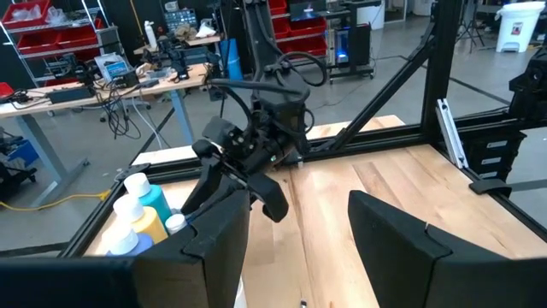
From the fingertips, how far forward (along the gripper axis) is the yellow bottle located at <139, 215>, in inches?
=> About 7.3 inches
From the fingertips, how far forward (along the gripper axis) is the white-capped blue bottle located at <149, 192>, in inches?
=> About 9.1 inches
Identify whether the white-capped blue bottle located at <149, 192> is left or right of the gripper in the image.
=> Left
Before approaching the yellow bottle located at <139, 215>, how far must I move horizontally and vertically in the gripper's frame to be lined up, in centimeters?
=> 17.1 centimeters to the left / 12.0 centimeters down
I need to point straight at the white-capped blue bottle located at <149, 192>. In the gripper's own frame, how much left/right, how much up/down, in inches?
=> 7.1 inches to the left / 4.5 inches down
